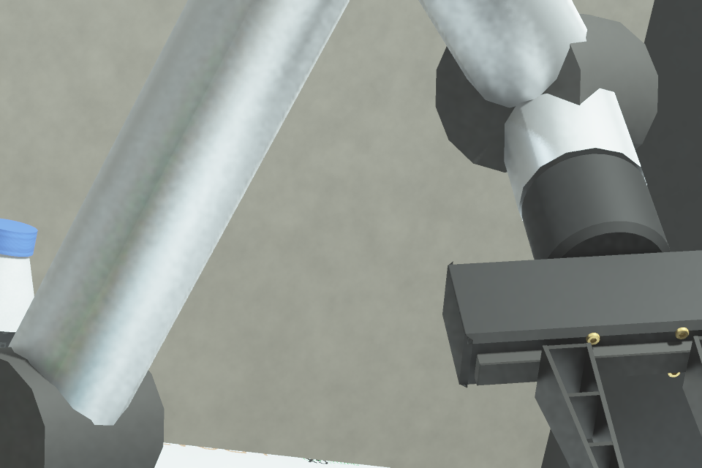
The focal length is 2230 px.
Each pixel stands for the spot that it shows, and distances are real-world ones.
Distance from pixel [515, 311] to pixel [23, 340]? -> roughly 19.4 centimeters
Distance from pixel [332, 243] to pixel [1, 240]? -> roughly 258.8 centimeters
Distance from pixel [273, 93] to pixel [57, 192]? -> roughly 277.3 centimeters
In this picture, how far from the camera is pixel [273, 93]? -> roughly 82.4 centimeters
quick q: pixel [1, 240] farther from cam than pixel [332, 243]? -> no
